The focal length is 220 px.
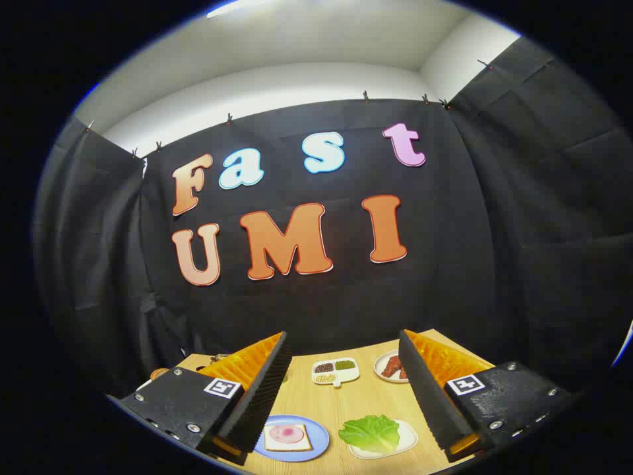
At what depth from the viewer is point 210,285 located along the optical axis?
906 millimetres

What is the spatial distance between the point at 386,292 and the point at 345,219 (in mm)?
383

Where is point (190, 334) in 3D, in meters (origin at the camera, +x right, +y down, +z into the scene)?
(-0.716, 0.586, 0.930)

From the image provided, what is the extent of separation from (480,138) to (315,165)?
0.827m

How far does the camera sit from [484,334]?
0.715m

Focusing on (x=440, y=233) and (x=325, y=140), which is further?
(x=325, y=140)

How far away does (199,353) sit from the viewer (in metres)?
0.902

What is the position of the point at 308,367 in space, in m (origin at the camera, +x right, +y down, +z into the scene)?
(-0.046, 0.524, 0.635)

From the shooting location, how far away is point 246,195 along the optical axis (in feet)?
2.967

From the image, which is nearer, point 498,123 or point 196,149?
point 498,123

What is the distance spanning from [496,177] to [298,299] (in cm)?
107.8

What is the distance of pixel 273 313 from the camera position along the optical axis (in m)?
0.858

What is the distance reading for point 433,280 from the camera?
2.644 feet

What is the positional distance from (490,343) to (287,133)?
1.568 metres

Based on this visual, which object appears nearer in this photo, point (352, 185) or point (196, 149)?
point (352, 185)

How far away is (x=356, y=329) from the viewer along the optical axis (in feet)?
2.686

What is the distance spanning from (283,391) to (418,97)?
1.711 meters

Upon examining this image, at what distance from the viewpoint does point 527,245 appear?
57.0cm

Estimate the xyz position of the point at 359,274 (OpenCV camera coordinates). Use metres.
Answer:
(0.170, 0.170, 0.836)

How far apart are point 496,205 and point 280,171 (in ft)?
3.224

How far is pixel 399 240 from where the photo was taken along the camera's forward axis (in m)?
0.829
